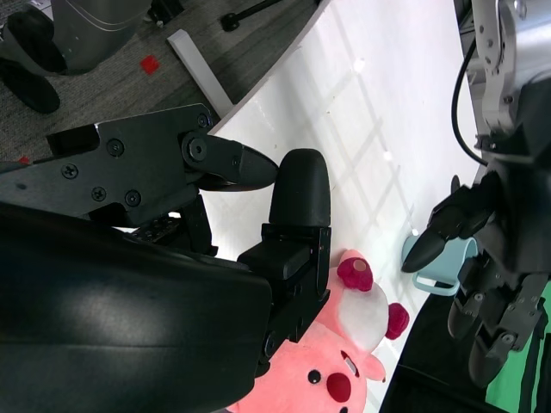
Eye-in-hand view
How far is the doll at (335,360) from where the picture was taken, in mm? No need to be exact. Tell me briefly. The depth of the doll at (335,360) is 294 mm.
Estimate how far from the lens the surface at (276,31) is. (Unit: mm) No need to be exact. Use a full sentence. From the lens, the surface at (276,31) is about 1327 mm away.
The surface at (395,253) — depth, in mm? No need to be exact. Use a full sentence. The surface at (395,253) has a depth from the camera of 574 mm.
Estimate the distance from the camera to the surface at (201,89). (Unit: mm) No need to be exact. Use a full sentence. The camera is separated from the surface at (201,89) by 1105 mm.
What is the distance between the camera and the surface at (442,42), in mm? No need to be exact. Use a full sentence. The estimated depth of the surface at (442,42) from the camera is 659 mm.
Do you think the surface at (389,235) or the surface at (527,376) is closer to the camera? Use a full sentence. Of the two, the surface at (389,235) and the surface at (527,376), the one nearest the camera is the surface at (389,235).
